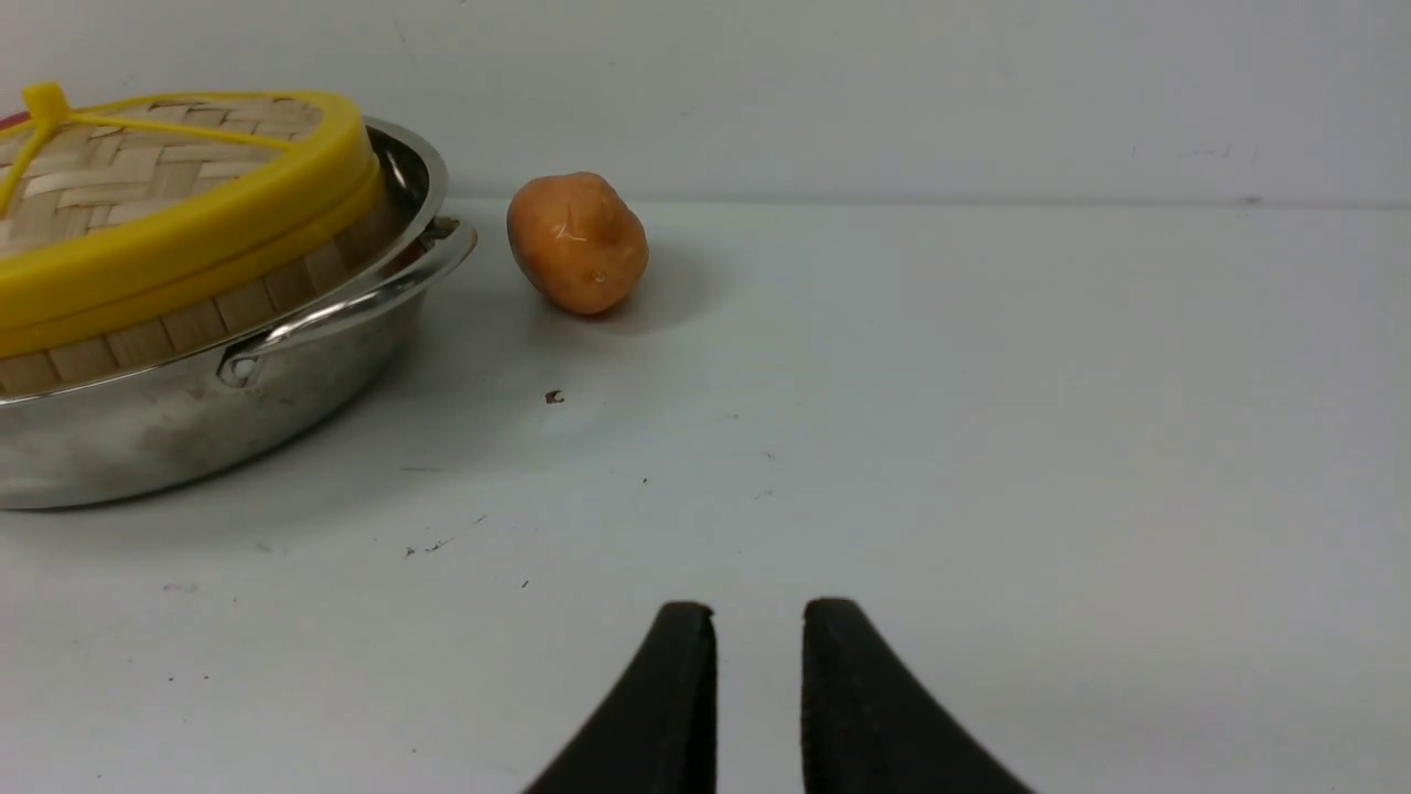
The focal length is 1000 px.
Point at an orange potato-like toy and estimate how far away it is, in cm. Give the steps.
Position in the image: (580, 251)
Edges: (528, 183), (624, 298)
Size in pixels = √((624 − 528)² + (298 − 183)²) = 150 px
Actual size ≈ 7.0 cm
Depth = focal length × actual size / size in pixels = 1000 × 7.0 / 150 = 46.7 cm
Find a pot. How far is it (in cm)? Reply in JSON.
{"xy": [119, 437], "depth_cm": 34.5}
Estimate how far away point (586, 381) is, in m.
0.440
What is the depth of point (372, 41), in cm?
56.3
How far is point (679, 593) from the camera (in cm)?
33.3
